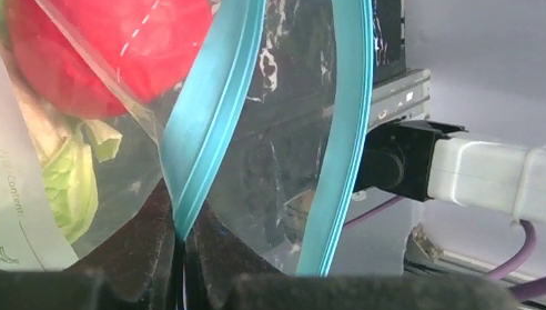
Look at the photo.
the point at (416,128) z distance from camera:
0.449 metres.
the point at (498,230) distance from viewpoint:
0.760 metres.
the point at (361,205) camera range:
0.649 metres.
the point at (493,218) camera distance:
0.759 metres.
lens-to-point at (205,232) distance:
0.100 metres.
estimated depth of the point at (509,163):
0.407 metres.
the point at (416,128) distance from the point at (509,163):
0.077 metres.
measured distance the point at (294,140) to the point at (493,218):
0.386 metres.
